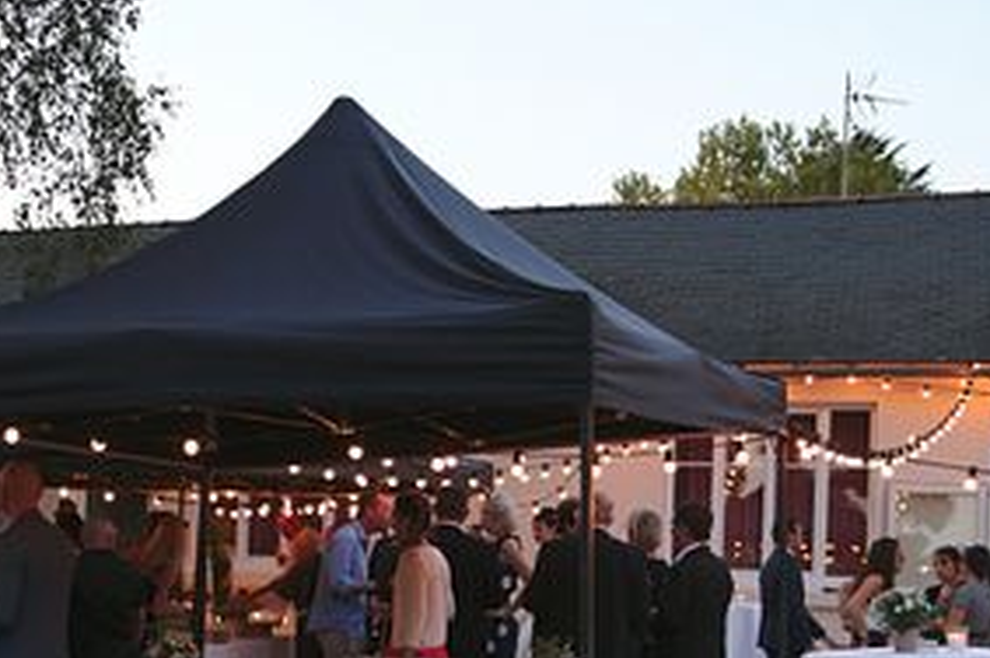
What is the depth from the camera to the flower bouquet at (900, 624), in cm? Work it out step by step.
Edge pixels: (867, 620), (942, 620)
Actual span across the view ≈ 32.3 cm
Span in the image = 942 - 867 = 75 px
Focal length ≈ 1960 px
Distance = focal length · actual span / span in the image = 1960 · 32.3 / 75 = 844.1 cm
